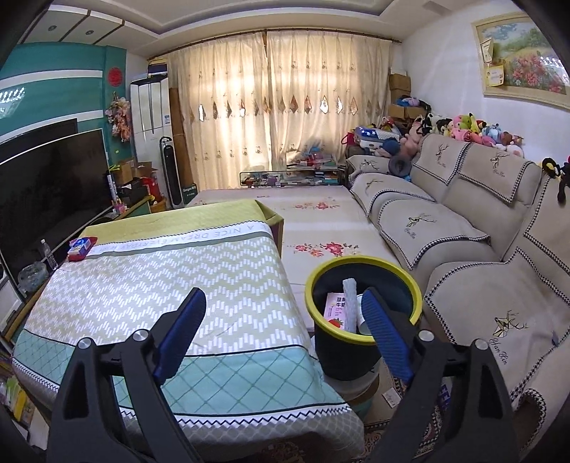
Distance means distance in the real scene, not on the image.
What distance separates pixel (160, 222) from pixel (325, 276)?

Just about 18.2 inches.

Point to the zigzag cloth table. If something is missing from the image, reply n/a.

(178, 285)

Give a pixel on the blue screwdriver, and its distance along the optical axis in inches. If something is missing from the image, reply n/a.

n/a

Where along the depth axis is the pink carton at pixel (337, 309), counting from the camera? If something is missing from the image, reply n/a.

About 16.9 inches from the camera.

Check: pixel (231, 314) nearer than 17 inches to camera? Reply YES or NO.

YES

